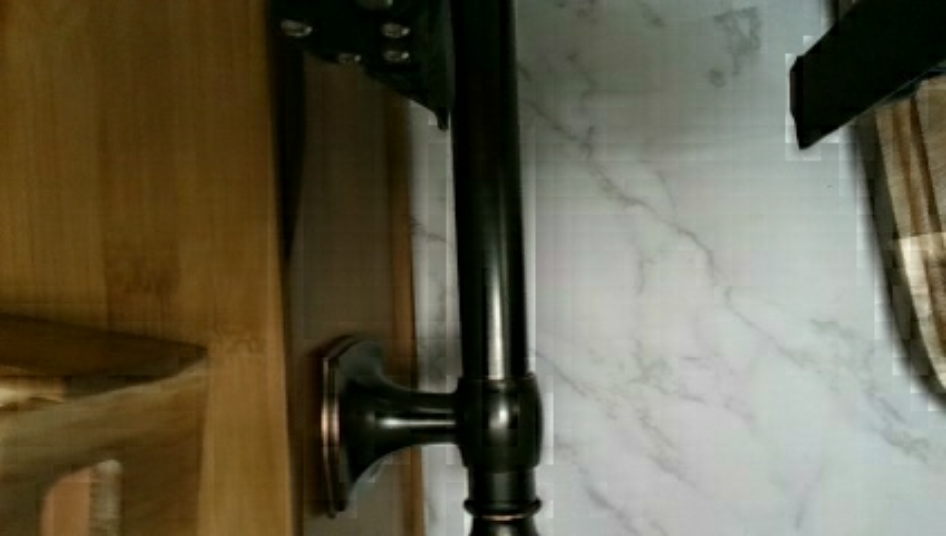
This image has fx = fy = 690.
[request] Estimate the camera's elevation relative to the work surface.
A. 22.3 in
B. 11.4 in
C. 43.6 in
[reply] B.
